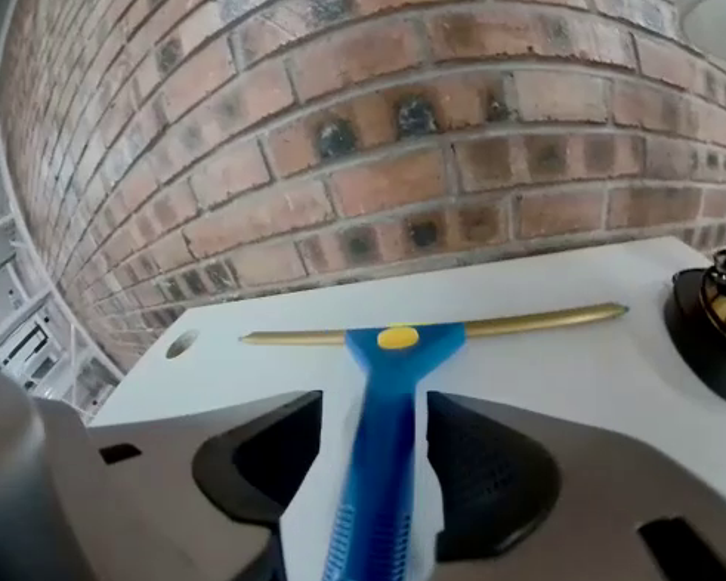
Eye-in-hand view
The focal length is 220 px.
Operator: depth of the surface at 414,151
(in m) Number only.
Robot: 0.191
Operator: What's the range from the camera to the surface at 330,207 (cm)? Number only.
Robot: 24.3
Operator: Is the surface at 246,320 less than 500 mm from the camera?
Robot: Yes.
